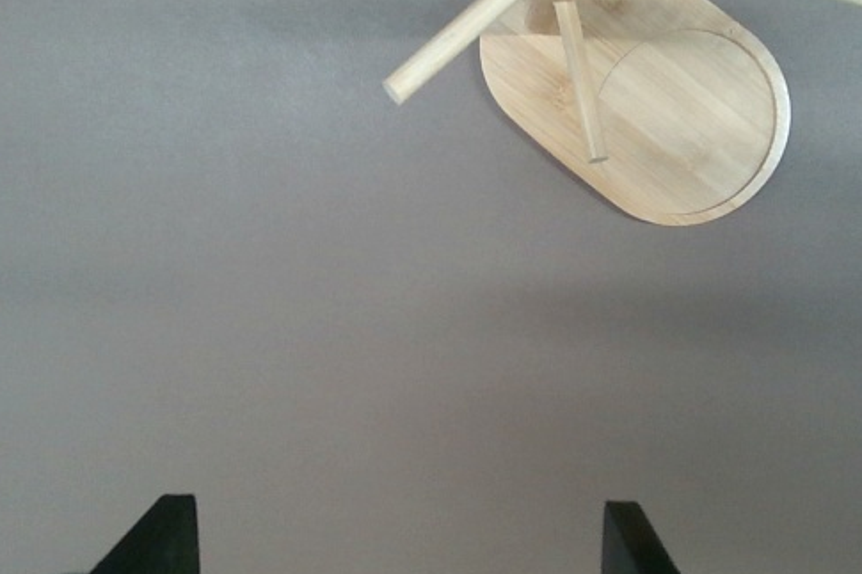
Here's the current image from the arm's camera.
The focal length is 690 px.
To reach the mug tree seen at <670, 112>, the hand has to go right.
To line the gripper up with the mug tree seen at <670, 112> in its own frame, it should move 6 in to the right and 6 in up.
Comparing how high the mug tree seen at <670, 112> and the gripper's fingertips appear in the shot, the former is higher.
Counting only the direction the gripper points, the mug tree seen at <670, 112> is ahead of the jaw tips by 12 in.
